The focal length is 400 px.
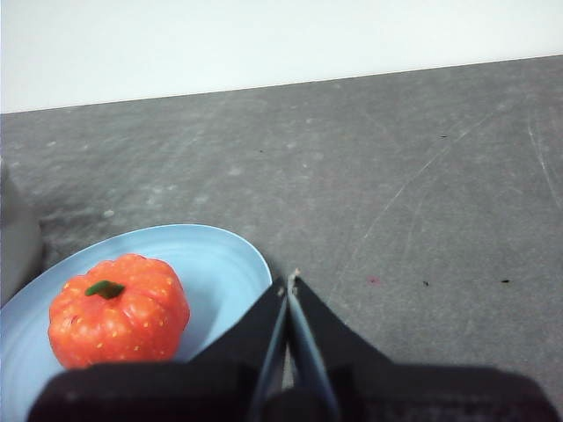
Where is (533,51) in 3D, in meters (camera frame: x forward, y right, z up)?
(0.667, 0.411, 0.266)

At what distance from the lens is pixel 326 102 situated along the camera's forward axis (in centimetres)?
63.2

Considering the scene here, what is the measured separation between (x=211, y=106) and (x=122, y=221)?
1.132 ft

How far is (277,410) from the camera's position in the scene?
0.06 m

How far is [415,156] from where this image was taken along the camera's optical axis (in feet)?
1.45

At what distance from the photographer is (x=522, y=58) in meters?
0.68

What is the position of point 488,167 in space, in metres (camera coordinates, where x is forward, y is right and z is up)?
(0.401, 0.201, 0.043)

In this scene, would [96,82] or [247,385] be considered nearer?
[247,385]

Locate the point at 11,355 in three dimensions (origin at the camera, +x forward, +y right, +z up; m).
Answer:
(0.272, -0.190, -0.100)

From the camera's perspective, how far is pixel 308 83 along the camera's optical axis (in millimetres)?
735

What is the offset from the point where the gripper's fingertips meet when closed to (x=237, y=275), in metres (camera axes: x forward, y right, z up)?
(0.177, -0.040, -0.026)

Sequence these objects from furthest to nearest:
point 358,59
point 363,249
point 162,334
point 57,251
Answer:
point 358,59 → point 57,251 → point 363,249 → point 162,334

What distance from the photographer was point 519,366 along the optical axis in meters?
0.22

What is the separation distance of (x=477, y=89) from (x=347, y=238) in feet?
1.28

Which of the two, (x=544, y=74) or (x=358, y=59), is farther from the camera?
(x=358, y=59)

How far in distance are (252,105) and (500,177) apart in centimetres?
41.8

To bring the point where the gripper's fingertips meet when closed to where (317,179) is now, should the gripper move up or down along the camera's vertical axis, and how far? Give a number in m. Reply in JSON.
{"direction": "up", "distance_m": 0.059}

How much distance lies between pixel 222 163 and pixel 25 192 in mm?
253

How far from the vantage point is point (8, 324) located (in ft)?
0.93

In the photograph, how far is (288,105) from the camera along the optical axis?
0.65 m

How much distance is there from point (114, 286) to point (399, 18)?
63.0 centimetres

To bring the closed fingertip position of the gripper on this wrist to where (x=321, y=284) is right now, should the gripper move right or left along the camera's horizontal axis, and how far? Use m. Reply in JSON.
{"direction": "right", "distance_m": 0.025}

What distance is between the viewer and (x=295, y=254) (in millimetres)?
333

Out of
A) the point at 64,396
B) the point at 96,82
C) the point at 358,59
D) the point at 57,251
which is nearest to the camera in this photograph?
the point at 64,396

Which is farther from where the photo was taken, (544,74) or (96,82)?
(96,82)

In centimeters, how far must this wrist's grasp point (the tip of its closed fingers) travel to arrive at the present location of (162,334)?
13.1

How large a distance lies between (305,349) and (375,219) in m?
0.28
